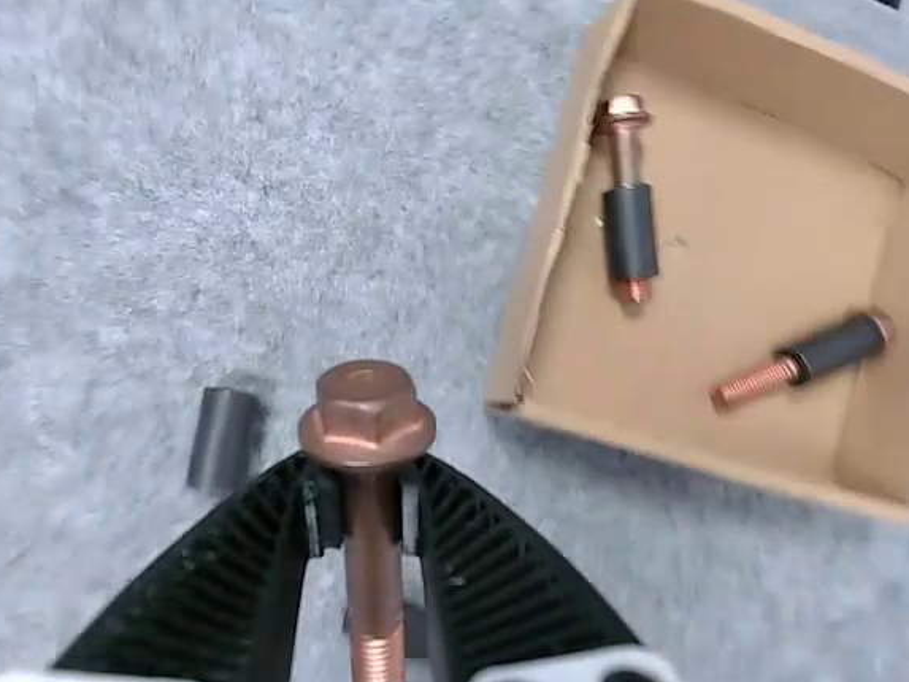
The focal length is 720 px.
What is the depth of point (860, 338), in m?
0.25
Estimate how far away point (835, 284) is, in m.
0.27
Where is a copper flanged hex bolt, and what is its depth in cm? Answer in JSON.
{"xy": [365, 422], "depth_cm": 11.9}
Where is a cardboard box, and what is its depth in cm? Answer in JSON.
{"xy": [536, 306], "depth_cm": 22.3}
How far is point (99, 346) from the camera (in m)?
0.23
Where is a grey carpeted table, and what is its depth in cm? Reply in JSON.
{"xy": [95, 211], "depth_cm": 23.5}
